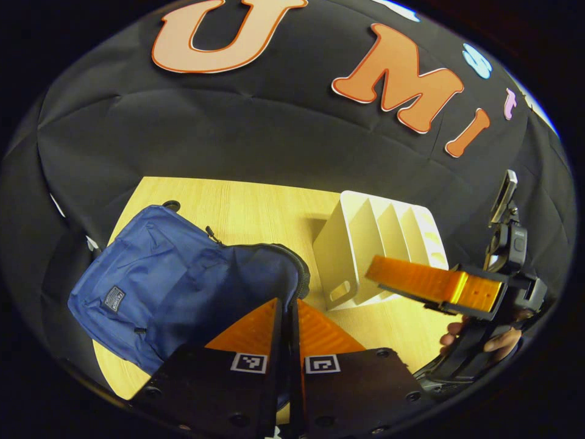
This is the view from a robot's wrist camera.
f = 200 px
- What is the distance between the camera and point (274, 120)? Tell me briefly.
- Roughly 16.2in.
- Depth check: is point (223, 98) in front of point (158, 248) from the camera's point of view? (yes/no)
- No
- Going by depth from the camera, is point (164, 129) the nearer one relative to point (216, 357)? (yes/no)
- No
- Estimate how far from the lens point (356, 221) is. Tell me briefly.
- Maybe 18.3in.
